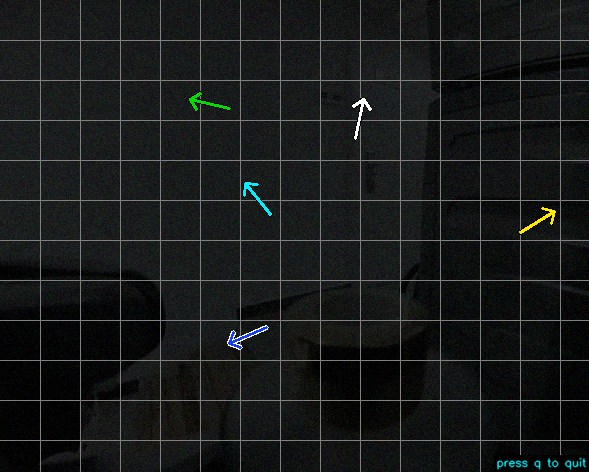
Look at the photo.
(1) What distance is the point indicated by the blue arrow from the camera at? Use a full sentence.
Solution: The point indicated by the blue arrow appears at a camera distance of 164 centimetres.
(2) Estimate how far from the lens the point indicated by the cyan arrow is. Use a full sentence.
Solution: Seen from the camera, the point indicated by the cyan arrow lies at a depth of 170 centimetres.
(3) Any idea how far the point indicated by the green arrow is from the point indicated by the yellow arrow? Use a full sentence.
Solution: The distance from the point indicated by the green arrow to the point indicated by the yellow arrow is 174 centimetres.
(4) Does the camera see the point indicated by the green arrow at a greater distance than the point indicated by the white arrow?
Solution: No.
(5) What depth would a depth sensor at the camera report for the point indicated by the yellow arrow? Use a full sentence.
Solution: The z-distance from the camera to the point indicated by the yellow arrow is 22 centimetres.
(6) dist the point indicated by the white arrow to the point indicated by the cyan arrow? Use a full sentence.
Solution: The point indicated by the white arrow and the point indicated by the cyan arrow sit about 107 centimetres from each other.
